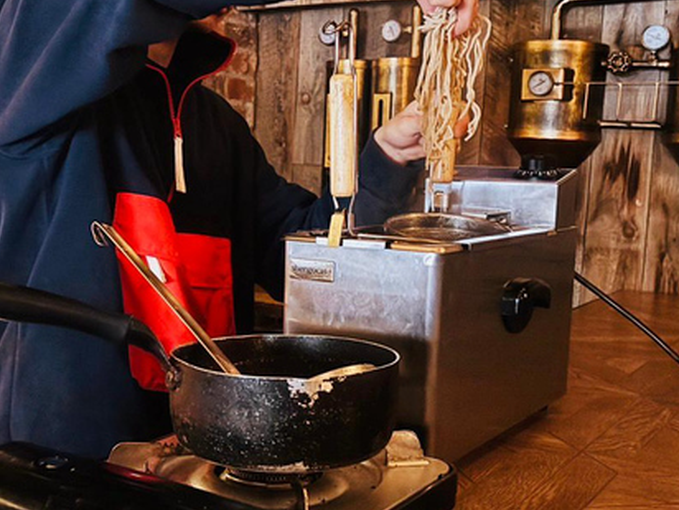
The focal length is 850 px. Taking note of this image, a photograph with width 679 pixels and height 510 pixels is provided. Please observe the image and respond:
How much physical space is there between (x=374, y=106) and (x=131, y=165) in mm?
1755

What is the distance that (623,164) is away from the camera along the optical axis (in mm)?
2710

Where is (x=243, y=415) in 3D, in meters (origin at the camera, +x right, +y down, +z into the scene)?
(-0.07, 0.12, 0.65)

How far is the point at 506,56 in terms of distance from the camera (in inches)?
111

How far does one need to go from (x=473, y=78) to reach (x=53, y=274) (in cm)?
58

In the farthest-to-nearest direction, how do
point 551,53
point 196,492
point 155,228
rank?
1. point 551,53
2. point 155,228
3. point 196,492

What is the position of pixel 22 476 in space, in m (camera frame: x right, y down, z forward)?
(-0.26, 0.18, 0.68)

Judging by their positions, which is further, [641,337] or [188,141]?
[641,337]

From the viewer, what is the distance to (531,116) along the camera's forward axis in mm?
2502

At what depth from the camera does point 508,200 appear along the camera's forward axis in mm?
1195

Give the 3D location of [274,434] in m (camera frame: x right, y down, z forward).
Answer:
(-0.05, 0.13, 0.65)

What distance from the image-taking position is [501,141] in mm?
2834

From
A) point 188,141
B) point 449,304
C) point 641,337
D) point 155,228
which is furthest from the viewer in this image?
point 641,337

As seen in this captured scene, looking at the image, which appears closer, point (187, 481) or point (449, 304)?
point (187, 481)

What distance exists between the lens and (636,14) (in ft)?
8.66

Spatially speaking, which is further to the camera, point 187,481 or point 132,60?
point 132,60

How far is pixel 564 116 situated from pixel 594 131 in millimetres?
117

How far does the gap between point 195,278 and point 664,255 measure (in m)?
1.82

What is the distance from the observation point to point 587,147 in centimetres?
253

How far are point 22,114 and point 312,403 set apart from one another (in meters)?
0.51

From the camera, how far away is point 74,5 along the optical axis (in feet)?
2.78

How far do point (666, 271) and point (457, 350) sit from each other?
198 cm

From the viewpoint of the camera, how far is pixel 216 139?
1488 mm
